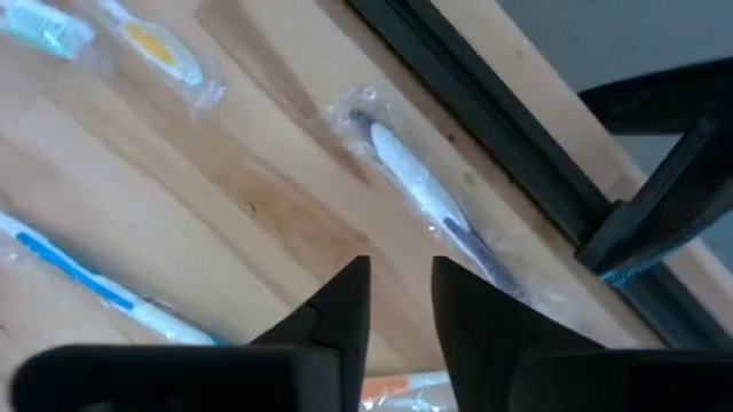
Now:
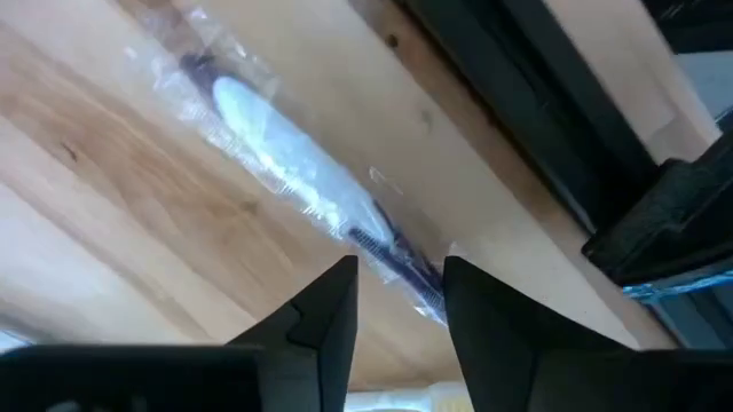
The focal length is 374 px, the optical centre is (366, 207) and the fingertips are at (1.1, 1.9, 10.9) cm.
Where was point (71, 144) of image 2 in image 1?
[253, 202]
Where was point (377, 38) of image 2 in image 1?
[441, 136]
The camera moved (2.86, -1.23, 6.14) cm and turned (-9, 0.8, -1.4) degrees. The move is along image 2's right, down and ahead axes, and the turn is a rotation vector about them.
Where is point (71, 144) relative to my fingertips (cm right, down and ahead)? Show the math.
Same point in image 1: (253, 202)
Lens distortion: small
Corrected for the turn = (253, 202) rotated by (9, -0.8, 1.4) degrees = (246, 140)
Shift in x = 246 - 71 = 175 px
Pixels from centre = 246 - 366 = -120 px
Depth = (focal length · move right - pixels from centre · move ahead) / shift = (374 · 2.86 - (-120) · 6.14) / 175 = (1069.64 - (-736.8)) / 175 = 1806.44 / 175 = 10.3 cm
Right of the camera = (x - centre x) · depth / focal length = (71 - 366) · 10.3 / 374 = -8.1 cm
Down from the camera = (y - centre y) · depth / focal length = (144 - 207) · 10.3 / 374 = -1.7 cm
Offset = (right, down, depth) - fingertips = (-8.1, -1.7, 10.3) - (1.1, 1.9, 10.9) = (-9.2, -3.6, -0.6) cm
Is that point where the fingertips would close? no
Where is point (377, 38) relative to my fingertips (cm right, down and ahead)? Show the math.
Same point in image 1: (441, 136)
Lens distortion: small
Corrected for the turn = (441, 136) rotated by (9, -0.8, 1.4) degrees = (441, 75)
Shift in x = 441 - 377 = 64 px
Pixels from centre = 441 - 366 = 75 px
Depth = (focal length · move right - pixels from centre · move ahead) / shift = (374 · 2.86 - 75 · 6.14) / 64 = (1069.64 - 460.5) / 64 = 609.14 / 64 = 9.5 cm
Right of the camera = (x - centre x) · depth / focal length = (377 - 366) · 9.5 / 374 = 0.3 cm
Down from the camera = (y - centre y) · depth / focal length = (38 - 207) · 9.5 / 374 = -4.3 cm
Offset = (right, down, depth) - fingertips = (0.3, -4.3, 9.5) - (1.1, 1.9, 10.9) = (-0.8, -6.2, -1.4) cm
Is that point where the fingertips would close? no
